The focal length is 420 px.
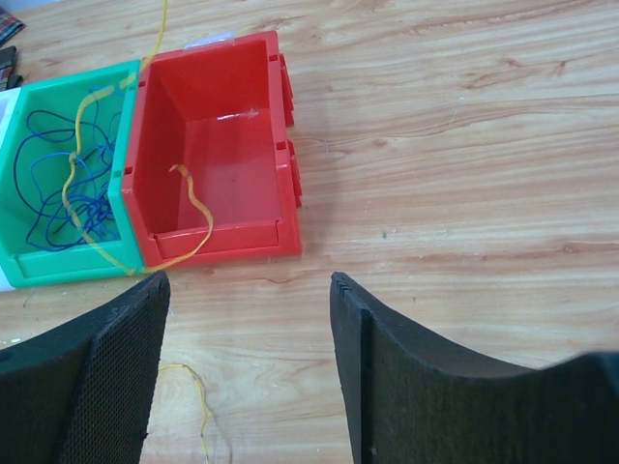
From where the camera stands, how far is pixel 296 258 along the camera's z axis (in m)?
0.328

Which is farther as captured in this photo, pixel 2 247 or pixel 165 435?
pixel 2 247

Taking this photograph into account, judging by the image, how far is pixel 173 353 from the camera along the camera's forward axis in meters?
0.306

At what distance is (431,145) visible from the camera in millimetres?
359

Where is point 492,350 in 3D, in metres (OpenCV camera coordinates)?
(0.117, 0.077, 0.281)

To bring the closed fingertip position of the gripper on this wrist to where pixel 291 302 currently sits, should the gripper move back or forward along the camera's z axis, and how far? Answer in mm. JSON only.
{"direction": "forward", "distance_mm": 165}

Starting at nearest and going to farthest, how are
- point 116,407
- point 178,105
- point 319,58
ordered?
point 116,407 < point 178,105 < point 319,58

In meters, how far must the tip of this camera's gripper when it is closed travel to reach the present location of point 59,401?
0.086

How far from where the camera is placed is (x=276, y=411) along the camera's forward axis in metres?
0.279

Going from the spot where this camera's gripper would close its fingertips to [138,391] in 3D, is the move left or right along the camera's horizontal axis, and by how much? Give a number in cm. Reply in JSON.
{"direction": "left", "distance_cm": 2.4}

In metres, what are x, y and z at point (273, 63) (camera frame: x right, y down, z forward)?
(-0.029, -0.131, 0.320)

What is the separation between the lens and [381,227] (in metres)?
0.331

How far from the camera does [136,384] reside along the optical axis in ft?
0.343

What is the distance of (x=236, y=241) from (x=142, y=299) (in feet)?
0.618

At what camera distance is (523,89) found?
37.2 centimetres

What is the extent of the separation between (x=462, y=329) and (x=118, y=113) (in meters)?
0.348

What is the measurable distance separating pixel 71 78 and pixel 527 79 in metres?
0.401

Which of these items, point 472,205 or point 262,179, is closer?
point 472,205

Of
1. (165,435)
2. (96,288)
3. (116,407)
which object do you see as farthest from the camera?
(96,288)

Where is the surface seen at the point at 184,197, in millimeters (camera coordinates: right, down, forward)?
(-113, -31, 364)

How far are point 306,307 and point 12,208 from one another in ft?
0.822

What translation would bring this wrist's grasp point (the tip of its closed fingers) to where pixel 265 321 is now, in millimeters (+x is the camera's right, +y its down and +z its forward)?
(-12, 48, 161)

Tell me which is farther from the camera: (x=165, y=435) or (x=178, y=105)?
(x=178, y=105)

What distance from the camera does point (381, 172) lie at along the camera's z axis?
354mm

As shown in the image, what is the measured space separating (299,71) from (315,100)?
0.150 ft

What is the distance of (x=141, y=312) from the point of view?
0.108 metres

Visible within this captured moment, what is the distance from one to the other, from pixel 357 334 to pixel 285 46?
408 mm
